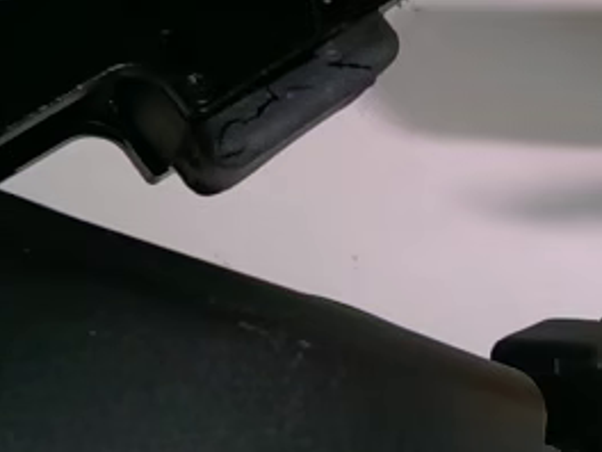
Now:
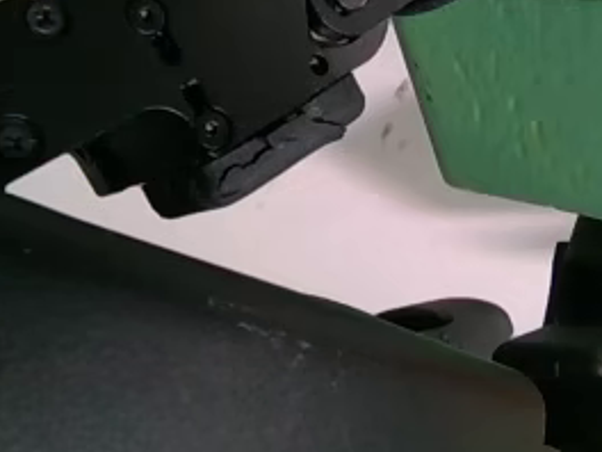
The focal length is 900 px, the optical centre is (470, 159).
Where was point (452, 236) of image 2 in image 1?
[422, 155]
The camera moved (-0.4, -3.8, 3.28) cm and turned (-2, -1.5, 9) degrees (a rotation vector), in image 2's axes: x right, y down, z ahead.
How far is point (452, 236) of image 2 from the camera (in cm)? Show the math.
In image 1: (422, 155)
Lens distortion: small
Without the rotation = (422, 155) rotated by (2, 1.5, -9) degrees = (443, 129)
Parallax in y = 129 - 236 = -107 px
Pixels from centre = 129 - 159 = -30 px
Depth = (focal length * move down - pixels from centre * move ahead) / parallax = (900 * (-3.8) - (-30) * 3.28) / (-107) = (-3420 - (-98.4)) / (-107) = -3321.6 / (-107) = 31.0 cm
